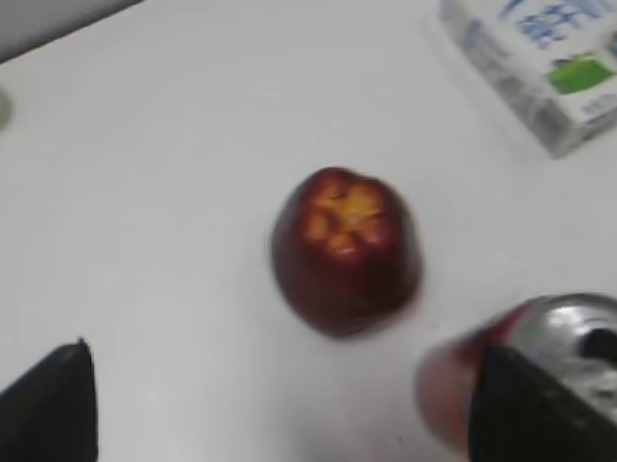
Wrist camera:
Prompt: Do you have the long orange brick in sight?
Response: nope

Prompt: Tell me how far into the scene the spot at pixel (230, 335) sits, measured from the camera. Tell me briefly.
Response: About 13 inches.

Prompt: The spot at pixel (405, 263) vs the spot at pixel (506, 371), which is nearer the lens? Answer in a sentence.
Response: Pretty sure it's the spot at pixel (506, 371).

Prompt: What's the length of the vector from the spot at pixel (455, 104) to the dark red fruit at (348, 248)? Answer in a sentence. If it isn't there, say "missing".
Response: They're about 5 inches apart.

